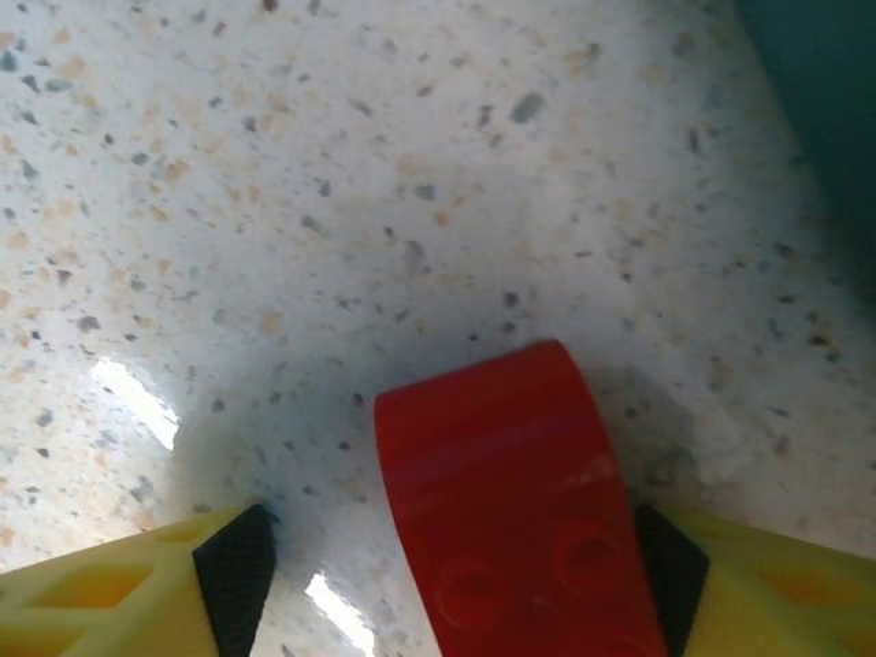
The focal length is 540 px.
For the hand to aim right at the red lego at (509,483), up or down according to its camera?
up
